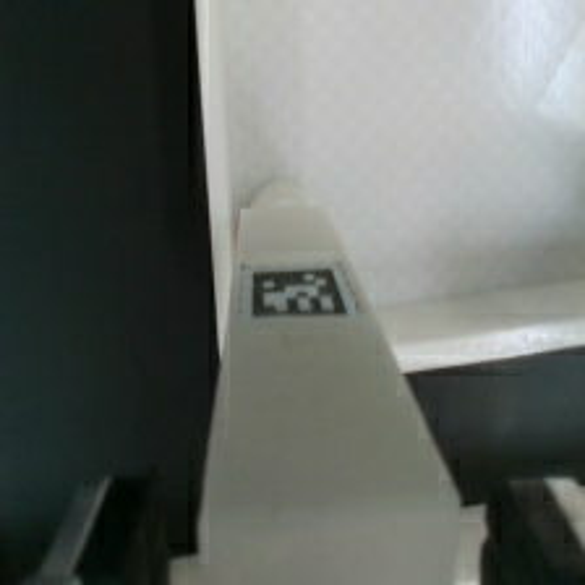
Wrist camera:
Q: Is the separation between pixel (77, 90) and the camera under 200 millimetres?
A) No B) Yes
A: B
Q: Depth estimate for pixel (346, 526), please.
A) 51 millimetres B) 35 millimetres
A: A
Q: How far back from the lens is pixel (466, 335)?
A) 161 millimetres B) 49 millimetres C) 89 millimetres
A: A
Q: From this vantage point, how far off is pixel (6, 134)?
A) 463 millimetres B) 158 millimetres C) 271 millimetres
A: B
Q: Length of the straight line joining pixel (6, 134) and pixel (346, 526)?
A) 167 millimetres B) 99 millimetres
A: A
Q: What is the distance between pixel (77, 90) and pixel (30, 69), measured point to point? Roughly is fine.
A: 17 millimetres
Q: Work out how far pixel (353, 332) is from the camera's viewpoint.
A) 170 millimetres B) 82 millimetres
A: B
